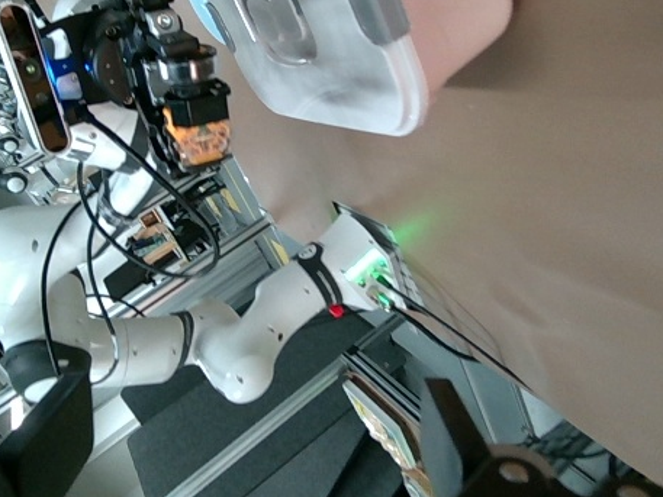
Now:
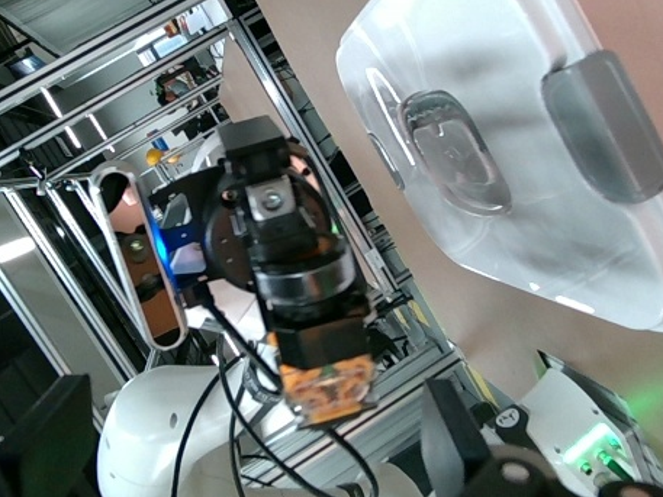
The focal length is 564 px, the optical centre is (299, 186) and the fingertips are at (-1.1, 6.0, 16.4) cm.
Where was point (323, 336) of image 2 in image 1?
[202, 104]
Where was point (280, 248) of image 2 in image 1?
[175, 48]
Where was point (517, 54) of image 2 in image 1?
out of view
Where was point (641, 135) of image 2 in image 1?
[392, 0]
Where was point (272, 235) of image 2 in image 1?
[168, 41]
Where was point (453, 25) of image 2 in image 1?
out of view
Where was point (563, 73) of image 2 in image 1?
out of view
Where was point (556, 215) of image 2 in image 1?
[343, 58]
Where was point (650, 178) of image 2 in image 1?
[396, 28]
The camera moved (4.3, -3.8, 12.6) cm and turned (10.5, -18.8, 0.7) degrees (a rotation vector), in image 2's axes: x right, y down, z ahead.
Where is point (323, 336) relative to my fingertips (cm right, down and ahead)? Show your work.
Same point in image 1: (202, 104)
Lens distortion: small
Corrected for the turn = (202, 104) rotated by (-10.5, 18.8, -0.7) degrees = (389, 209)
Shift in y = 209 - 336 = -127 px
Pixels from centre = 209 - 186 = 23 px
Depth = (focal length * move down - pixels from centre * move ahead) / shift = (564 * (-3.8) - 23 * 12.6) / (-127) = (-2143.2 - 289.8) / (-127) = -2433 / (-127) = 19.2 cm
Right of the camera = (x - centre x) * depth / focal length = (323 - 299) * 19.2 / 564 = 0.8 cm
Down from the camera = (y - centre y) * depth / focal length = (336 - 186) * 19.2 / 564 = 5.1 cm
Offset = (right, down, depth) - fingertips = (0.8, 5.1, 19.2) - (-1.1, 6.0, 16.4) = (1.9, -0.9, 2.8) cm
If I closed now, would that point be between the fingertips? no
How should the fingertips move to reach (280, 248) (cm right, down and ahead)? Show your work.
Same point in image 1: (175, 48)
Lens distortion: small
Corrected for the turn = (175, 48) rotated by (-10.5, 18.8, -0.7) degrees = (363, 157)
Shift in y = 157 - 248 = -91 px
Pixels from centre = 157 - 186 = -29 px
Depth = (focal length * move down - pixels from centre * move ahead) / shift = (564 * (-3.8) - (-29) * 12.6) / (-91) = (-2143.2 - (-365.4)) / (-91) = -1777.8 / (-91) = 19.5 cm
Right of the camera = (x - centre x) * depth / focal length = (280 - 299) * 19.5 / 564 = -0.7 cm
Down from the camera = (y - centre y) * depth / focal length = (248 - 186) * 19.5 / 564 = 2.1 cm
Offset = (right, down, depth) - fingertips = (-0.7, 2.1, 19.5) - (-1.1, 6.0, 16.4) = (0.4, -3.9, 3.1) cm
If I closed now, would that point be between the fingertips? no
